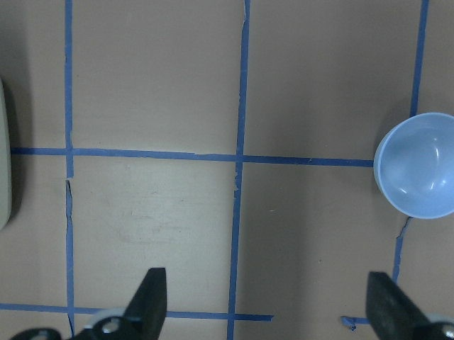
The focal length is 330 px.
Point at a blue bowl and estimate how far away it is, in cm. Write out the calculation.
Location: (413, 161)
Endpoints: (413, 117), (413, 216)
Apparent span = 216 - 117 = 99 px
Actual span ≈ 12.9 cm
Distance from the camera = focal length * actual span / apparent span = 330 * 12.9 / 99 = 43.0 cm
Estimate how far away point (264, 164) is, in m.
0.47
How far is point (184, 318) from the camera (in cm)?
49.7
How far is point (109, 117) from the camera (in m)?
0.46
